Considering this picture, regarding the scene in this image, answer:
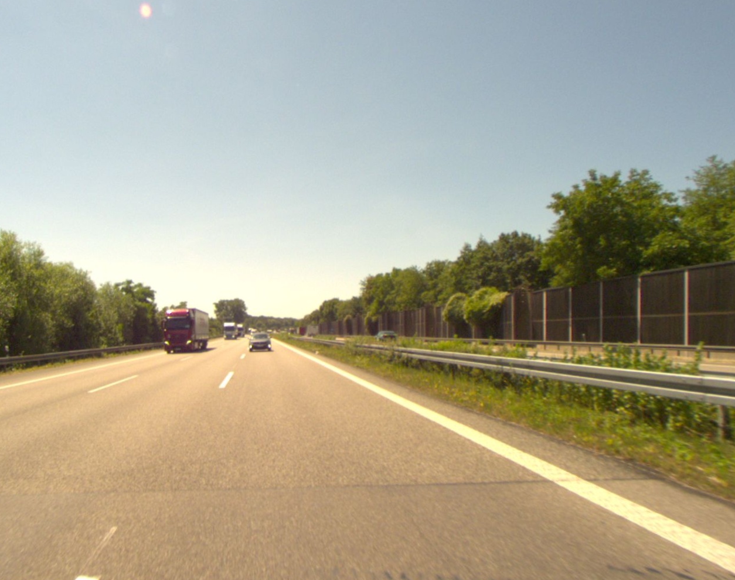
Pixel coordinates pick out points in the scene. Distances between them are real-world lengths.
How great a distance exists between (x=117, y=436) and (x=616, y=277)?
139ft

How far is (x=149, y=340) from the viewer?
61.8 meters

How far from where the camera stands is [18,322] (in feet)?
95.2

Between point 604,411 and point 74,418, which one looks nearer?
point 604,411

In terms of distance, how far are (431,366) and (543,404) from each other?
6.39 m

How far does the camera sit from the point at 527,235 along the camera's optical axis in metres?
70.5

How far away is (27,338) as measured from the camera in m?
28.6

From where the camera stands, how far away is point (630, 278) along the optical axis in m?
42.6

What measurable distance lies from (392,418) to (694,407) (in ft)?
14.0

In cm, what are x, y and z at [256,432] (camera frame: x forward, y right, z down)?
(850, -189, 237)

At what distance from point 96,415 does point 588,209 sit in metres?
42.3

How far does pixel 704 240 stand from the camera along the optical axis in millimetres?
44161

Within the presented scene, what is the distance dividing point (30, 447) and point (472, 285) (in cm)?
6983

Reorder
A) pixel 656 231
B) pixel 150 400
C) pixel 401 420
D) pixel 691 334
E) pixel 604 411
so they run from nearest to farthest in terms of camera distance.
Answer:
pixel 604 411
pixel 401 420
pixel 150 400
pixel 691 334
pixel 656 231

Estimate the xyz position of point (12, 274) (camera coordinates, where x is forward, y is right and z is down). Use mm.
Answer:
(30388, -22897, -1169)

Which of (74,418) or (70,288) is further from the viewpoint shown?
(70,288)

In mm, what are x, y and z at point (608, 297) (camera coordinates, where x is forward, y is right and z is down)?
(44888, 16790, 866)

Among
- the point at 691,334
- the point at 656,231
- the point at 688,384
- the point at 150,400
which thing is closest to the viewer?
the point at 688,384

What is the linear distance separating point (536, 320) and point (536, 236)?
57.4ft

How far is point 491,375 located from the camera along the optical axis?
12603 mm

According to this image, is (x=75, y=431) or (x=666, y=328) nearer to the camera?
(x=75, y=431)

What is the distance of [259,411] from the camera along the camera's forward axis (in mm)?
10746

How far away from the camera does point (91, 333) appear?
144 ft
